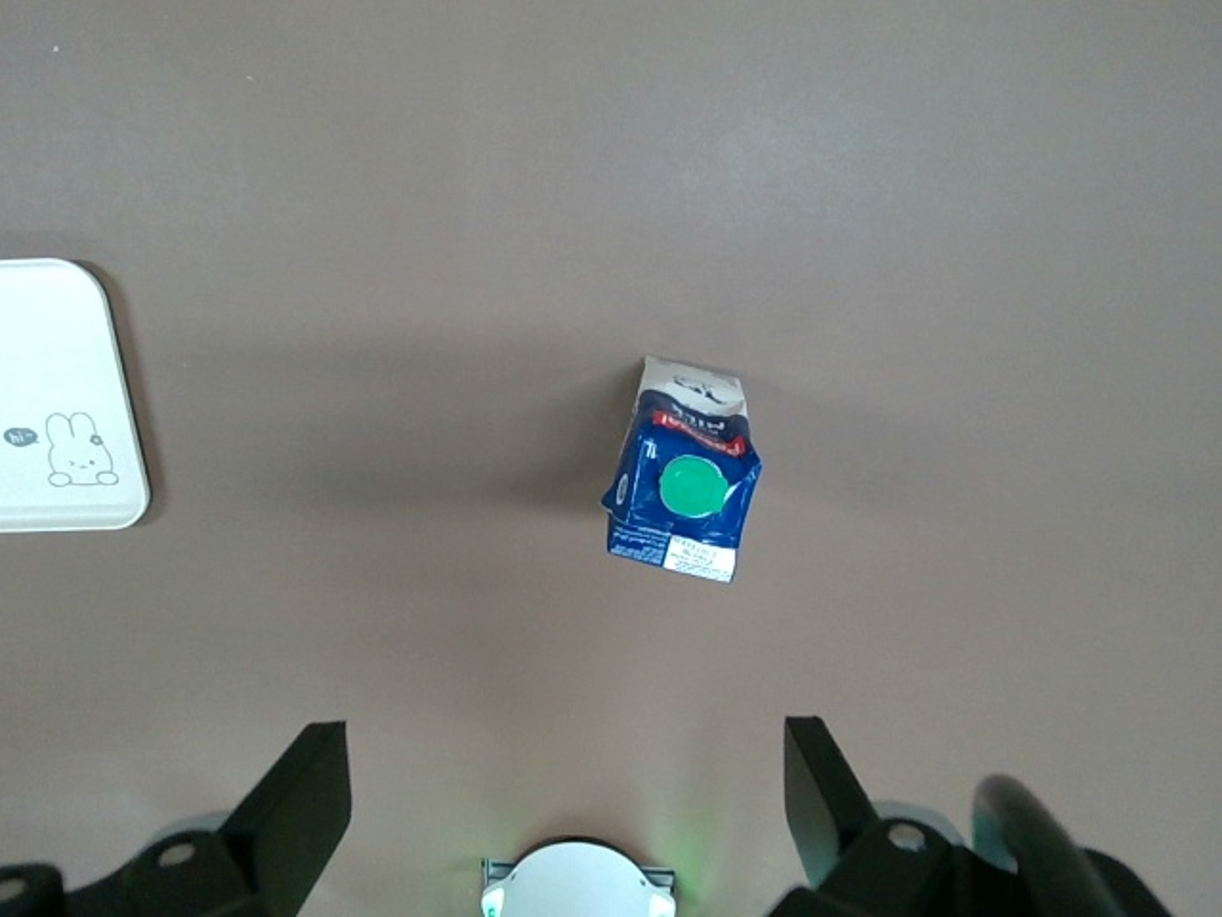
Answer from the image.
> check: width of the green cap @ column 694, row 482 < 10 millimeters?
No.
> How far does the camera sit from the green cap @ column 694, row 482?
Around 388 millimeters.
